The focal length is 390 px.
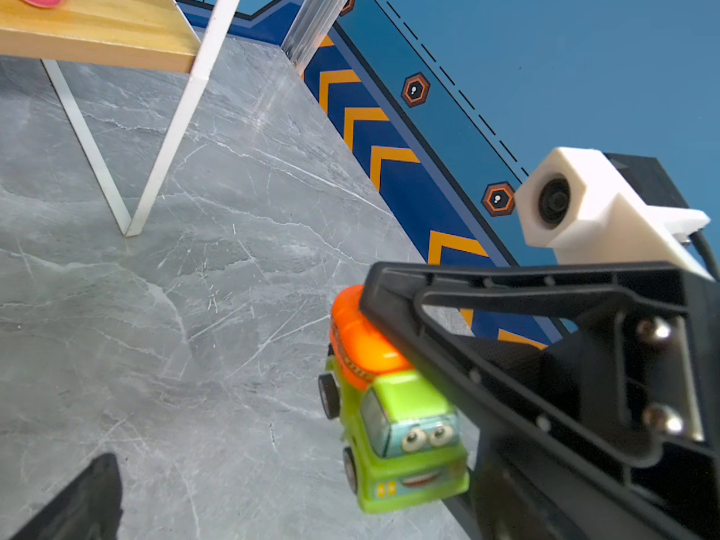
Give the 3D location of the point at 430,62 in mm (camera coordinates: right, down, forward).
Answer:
(99, -286, 585)

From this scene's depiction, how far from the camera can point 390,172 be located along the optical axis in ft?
2.156

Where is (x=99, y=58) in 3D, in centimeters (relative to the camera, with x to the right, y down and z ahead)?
(-11.8, -9.0, 15.8)

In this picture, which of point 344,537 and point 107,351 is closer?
point 107,351

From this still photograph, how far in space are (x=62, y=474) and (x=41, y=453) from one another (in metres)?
0.016

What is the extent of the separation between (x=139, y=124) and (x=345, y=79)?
40.1cm

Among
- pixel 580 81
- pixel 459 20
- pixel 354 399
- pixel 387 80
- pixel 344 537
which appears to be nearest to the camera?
pixel 354 399

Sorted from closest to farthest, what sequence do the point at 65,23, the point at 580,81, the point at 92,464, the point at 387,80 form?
the point at 92,464 < the point at 65,23 < the point at 580,81 < the point at 387,80

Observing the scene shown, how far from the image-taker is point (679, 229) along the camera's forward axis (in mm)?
166

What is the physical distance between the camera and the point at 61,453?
0.206 m

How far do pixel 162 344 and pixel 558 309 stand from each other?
10.07 inches

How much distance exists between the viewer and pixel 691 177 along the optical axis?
48.0 centimetres

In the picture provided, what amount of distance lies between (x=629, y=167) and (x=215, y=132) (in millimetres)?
385

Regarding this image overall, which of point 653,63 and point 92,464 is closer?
point 92,464

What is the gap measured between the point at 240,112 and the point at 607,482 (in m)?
0.491

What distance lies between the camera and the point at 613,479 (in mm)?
89

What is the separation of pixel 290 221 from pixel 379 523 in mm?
278

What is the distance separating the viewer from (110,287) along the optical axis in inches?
10.47

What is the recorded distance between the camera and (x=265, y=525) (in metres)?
0.266

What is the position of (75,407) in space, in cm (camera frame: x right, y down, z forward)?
(-17.4, 7.8, 22.0)

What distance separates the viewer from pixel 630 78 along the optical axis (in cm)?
48.4

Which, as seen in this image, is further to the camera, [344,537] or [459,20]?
[459,20]

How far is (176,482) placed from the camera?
0.788 ft
